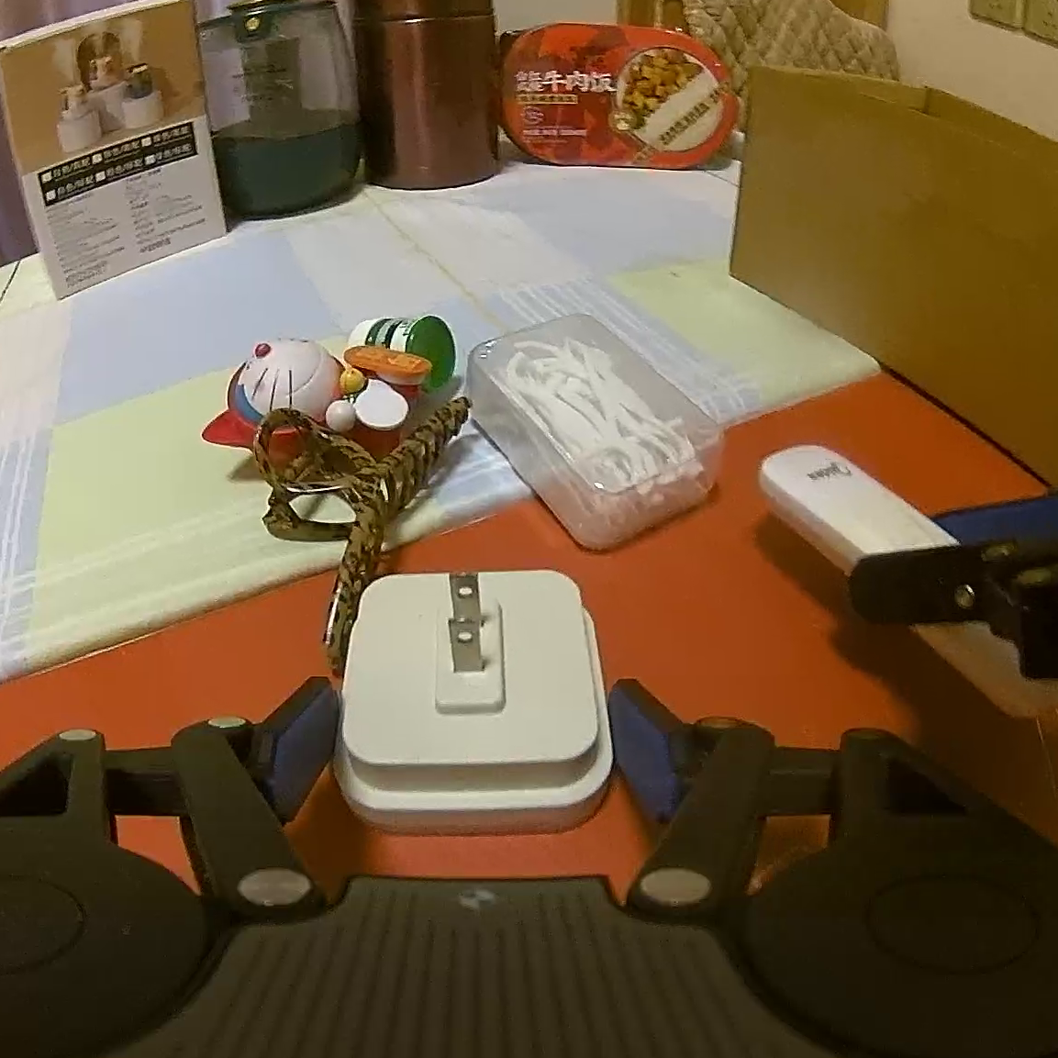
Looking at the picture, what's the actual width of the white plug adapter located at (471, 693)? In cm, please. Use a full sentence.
The white plug adapter located at (471, 693) is approximately 5 cm in width.
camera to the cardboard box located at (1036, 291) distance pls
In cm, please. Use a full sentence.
The camera is separated from the cardboard box located at (1036, 291) by 20 cm.
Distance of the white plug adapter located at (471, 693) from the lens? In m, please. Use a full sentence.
From the viewpoint of this photo, the white plug adapter located at (471, 693) is 0.14 m away.
